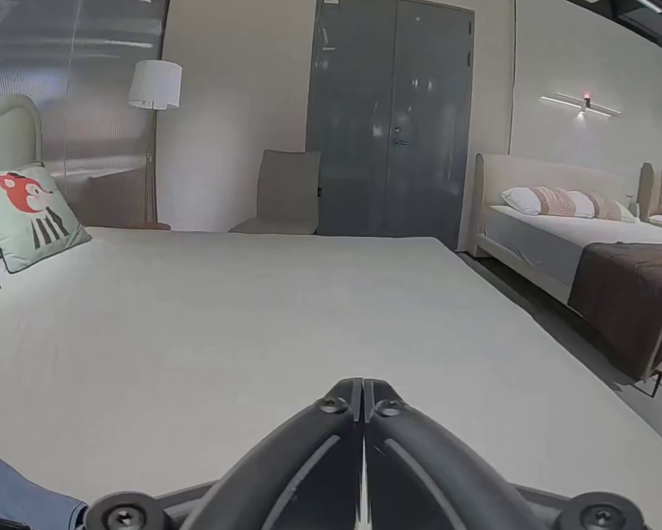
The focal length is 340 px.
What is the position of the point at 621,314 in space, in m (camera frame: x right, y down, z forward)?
(1.289, 0.261, 1.146)

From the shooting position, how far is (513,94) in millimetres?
2584

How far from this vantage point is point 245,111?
264.0cm

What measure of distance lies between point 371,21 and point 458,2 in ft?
2.850

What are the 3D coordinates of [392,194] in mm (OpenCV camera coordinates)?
(539, -624, 2915)

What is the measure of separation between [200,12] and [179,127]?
1.074 m

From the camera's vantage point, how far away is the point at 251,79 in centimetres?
255.3

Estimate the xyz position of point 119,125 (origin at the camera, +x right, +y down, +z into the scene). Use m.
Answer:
(-1.613, -0.988, 2.107)

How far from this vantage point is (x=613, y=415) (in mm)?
369

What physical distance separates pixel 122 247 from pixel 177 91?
148.2 cm

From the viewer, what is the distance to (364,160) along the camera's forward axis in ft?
9.228

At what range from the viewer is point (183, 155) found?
272.1 centimetres

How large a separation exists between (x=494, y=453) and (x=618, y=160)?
4.046 m

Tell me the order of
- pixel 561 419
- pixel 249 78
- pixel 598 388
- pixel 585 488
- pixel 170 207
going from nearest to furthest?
pixel 585 488 < pixel 561 419 < pixel 598 388 < pixel 249 78 < pixel 170 207

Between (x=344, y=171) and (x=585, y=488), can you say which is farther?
(x=344, y=171)

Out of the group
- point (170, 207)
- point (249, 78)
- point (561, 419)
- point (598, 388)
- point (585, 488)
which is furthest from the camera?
point (170, 207)

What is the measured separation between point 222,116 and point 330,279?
2.336 metres

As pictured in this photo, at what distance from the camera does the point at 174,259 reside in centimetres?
102.1

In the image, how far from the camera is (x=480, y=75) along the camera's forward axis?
8.359 feet

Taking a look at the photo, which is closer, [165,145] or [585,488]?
[585,488]

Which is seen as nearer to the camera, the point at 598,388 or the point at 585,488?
the point at 585,488

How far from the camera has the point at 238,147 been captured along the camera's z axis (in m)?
2.729

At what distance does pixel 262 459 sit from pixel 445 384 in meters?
0.490
